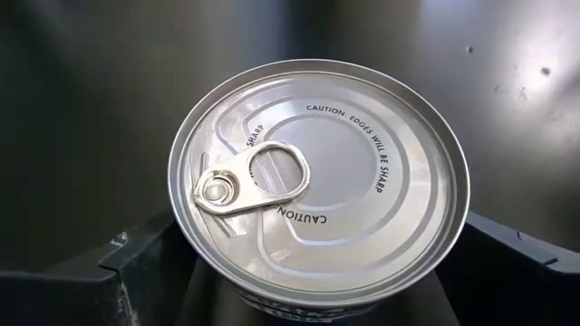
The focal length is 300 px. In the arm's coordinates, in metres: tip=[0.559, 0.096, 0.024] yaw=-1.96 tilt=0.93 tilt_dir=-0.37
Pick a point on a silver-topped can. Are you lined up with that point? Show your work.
Silver-topped can: at (317, 182)
Where the gripper would land, going straight down: (317, 211)
Offset right in the image ≈ -0.001 m
Offset up in the image ≈ -0.002 m
Image right, in the arm's axes = (cos(yaw), sin(yaw)) = (cos(-1.96), sin(-1.96)) = (-0.379, -0.925)
Image up, in the arm's axes = (-sin(yaw), cos(yaw)) = (0.925, -0.379)
Move = offset right × image right + offset up × image up = -0.001 × (-0.379, -0.925) + (-0.002) × (0.925, -0.379) = (-0.001, 0.002) m
New position = tip + move = (0.559, 0.096) + (-0.001, 0.002) = (0.558, 0.098) m
Length of the move = √((-0.001)² + 0.002²) = 0.002 m
Lined up (within 0.02 m)? 0.002 < 0.02, so yes
